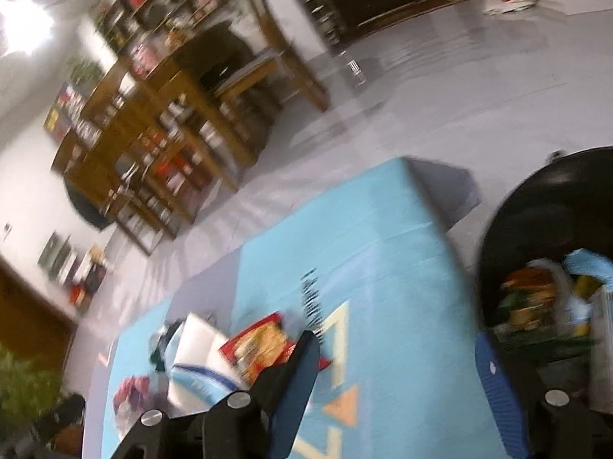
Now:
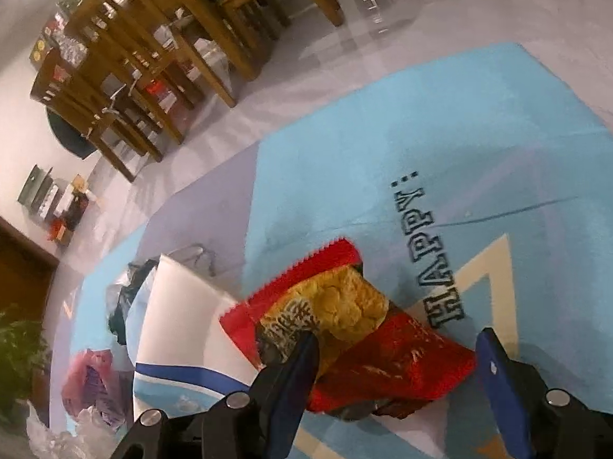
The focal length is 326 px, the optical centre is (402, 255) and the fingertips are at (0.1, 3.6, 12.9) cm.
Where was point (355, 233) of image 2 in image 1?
[283, 305]
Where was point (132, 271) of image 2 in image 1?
[167, 326]
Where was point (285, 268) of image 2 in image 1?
[251, 325]
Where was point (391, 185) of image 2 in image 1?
[302, 277]
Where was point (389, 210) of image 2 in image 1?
[299, 291]
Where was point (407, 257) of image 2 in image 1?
[303, 316]
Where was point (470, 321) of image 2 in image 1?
[325, 347]
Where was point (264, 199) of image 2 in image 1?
[243, 288]
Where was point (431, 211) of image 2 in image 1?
[318, 290]
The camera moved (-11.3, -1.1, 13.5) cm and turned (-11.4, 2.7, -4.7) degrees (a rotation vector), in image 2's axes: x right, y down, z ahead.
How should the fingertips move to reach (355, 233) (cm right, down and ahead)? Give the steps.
Same point in image 1: (283, 305)
Lens distortion: too large to triangulate
Estimated depth ≈ 17.9 cm
Right of the camera = (x - centre x) × depth / focal length = (355 - 402) × 17.9 / 326 = -2.6 cm
Down from the camera = (y - centre y) × depth / focal length = (233 - 255) × 17.9 / 326 = -1.2 cm
Offset = (right, down, depth) - fingertips = (-2.6, -1.2, 17.9) - (0.1, 3.6, 12.9) = (-2.7, -4.8, 5.0) cm
Between the fingers? no
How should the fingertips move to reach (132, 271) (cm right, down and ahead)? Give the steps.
Same point in image 1: (167, 326)
Lens distortion: too large to triangulate
Estimated depth ≈ 17.4 cm
Right of the camera ≈ -19.6 cm
Down from the camera ≈ 1.1 cm
Offset = (right, down, depth) - fingertips = (-19.6, 1.1, 17.4) - (0.1, 3.6, 12.9) = (-19.7, -2.5, 4.5) cm
Between the fingers? no
